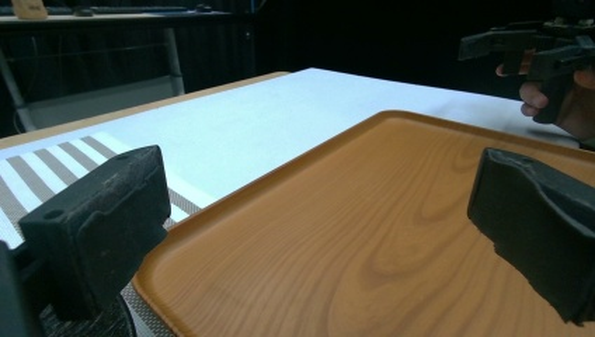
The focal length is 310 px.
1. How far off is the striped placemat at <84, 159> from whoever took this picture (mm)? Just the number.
314
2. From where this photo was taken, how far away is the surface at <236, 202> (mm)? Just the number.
237
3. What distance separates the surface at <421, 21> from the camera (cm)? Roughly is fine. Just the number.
72
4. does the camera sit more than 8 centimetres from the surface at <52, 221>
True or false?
False
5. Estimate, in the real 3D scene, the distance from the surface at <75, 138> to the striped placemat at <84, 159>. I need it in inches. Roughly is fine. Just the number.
3
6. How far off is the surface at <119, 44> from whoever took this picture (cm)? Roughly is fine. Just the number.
131
